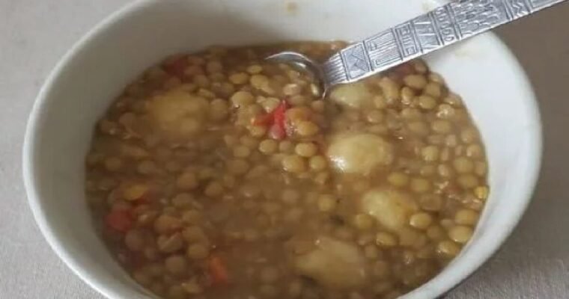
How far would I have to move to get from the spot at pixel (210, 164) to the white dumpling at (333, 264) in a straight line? Approx. 0.056 m
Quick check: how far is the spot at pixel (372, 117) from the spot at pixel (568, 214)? Approx. 0.068 m
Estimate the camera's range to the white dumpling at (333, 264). Approx. 0.393 m
